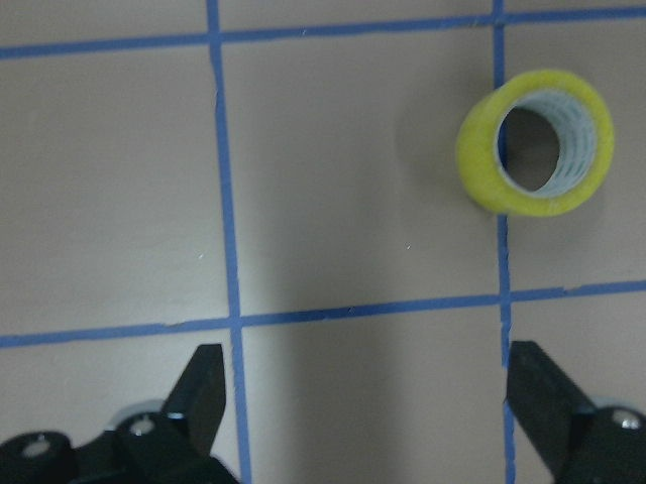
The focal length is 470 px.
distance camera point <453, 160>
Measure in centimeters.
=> 41.2 cm
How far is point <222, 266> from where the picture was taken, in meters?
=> 0.412 m
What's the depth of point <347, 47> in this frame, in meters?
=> 0.401 m
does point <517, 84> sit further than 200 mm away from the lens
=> yes
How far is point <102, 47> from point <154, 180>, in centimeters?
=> 11.8 cm
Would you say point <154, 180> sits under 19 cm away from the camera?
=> no
